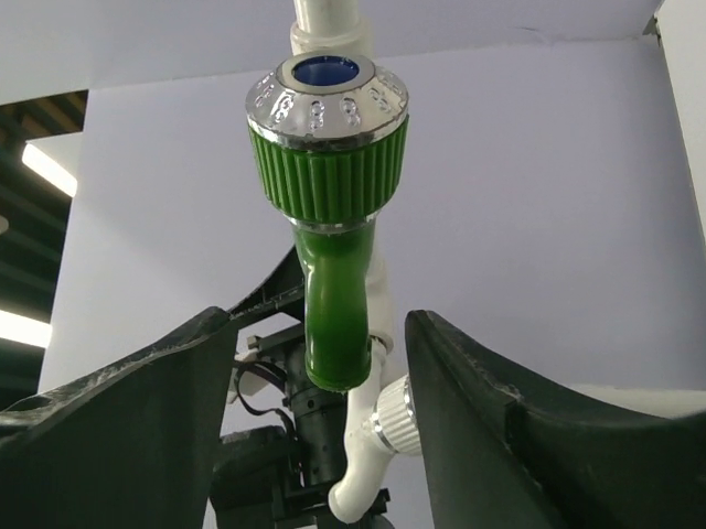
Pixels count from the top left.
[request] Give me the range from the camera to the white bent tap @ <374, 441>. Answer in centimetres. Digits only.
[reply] 24.0
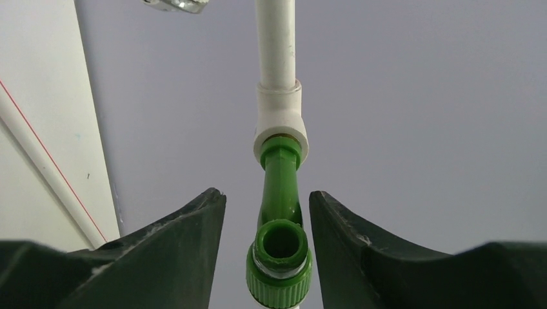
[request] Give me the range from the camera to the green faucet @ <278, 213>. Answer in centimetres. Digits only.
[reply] 12.9
